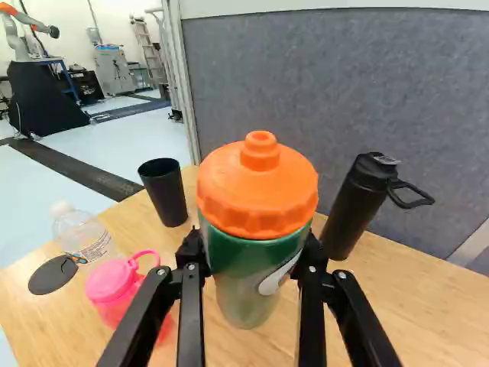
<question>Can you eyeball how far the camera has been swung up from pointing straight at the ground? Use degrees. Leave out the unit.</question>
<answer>54</answer>
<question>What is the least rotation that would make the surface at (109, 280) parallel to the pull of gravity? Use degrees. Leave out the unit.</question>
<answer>89</answer>
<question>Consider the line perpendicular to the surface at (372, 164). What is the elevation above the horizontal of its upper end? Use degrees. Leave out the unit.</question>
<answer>46</answer>
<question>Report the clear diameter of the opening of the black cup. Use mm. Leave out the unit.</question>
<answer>83</answer>
